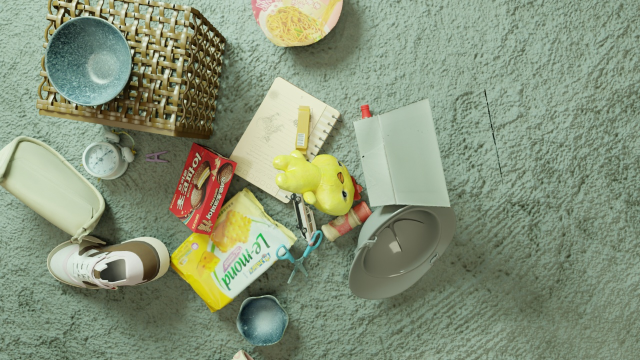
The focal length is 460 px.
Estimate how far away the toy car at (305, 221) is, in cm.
95.7
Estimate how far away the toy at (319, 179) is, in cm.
90.7
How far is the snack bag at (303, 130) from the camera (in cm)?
94.0
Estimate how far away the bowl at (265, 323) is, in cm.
97.8
